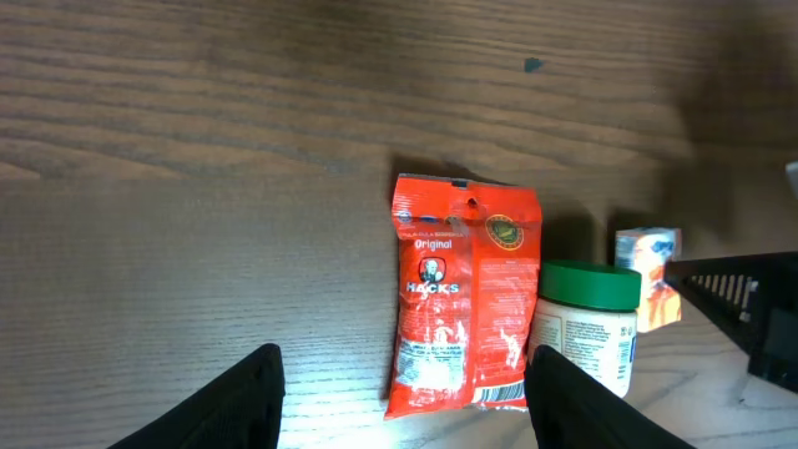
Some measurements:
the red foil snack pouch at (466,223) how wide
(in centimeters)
9.1

